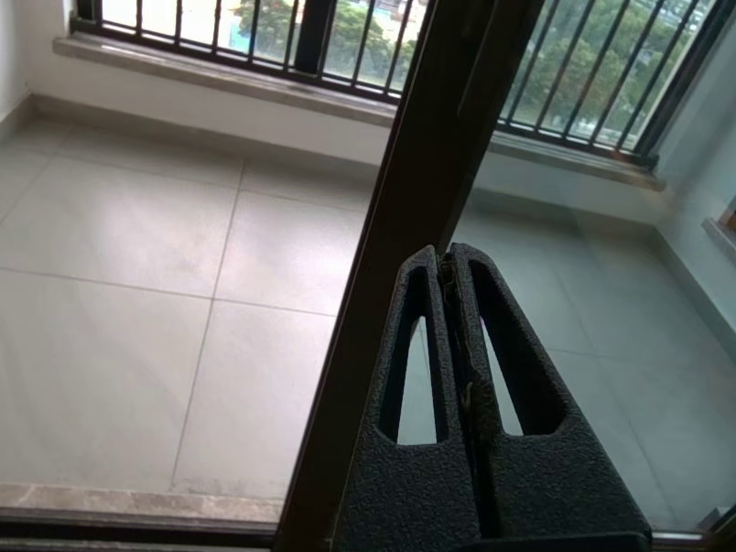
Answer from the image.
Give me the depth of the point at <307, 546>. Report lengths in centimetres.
103.5
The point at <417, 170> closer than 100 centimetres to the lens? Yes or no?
yes
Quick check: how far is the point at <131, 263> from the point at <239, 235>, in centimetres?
33.6
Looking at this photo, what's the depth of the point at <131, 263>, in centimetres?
166.1
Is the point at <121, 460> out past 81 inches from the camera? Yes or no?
no
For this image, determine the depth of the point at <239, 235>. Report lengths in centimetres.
186.5
